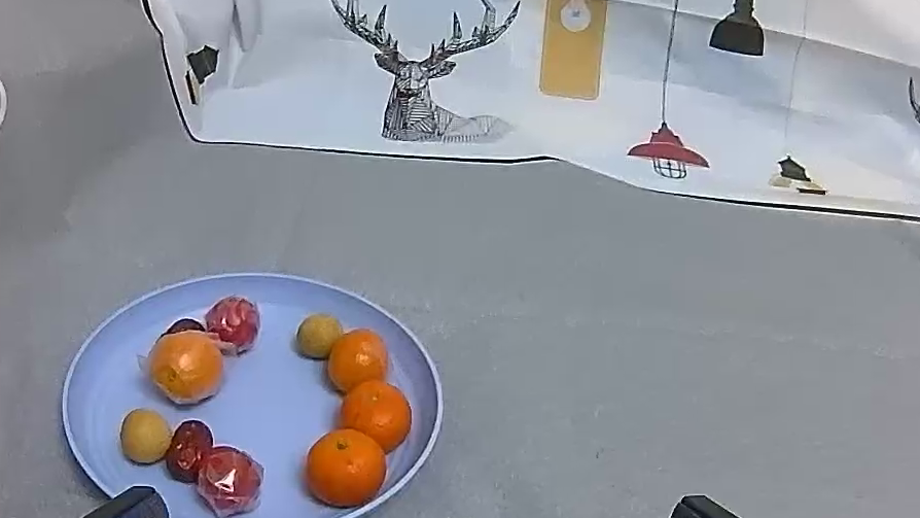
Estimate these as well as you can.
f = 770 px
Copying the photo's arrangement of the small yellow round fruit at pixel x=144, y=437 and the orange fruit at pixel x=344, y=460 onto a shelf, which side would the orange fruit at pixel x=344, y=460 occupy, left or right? right
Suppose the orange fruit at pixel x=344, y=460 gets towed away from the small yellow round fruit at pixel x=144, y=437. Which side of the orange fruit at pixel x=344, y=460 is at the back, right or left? left
